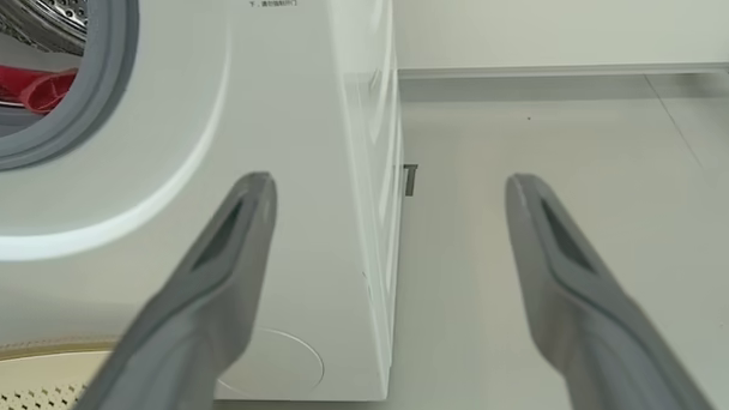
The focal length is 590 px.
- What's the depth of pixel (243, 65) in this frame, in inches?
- 13.7 in.
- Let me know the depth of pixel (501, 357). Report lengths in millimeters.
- 623 mm.
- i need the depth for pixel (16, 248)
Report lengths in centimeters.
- 47.6 cm.
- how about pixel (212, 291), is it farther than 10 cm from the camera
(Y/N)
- N.
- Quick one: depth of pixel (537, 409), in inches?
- 22.7 in.
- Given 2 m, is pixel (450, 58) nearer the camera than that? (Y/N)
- Y.
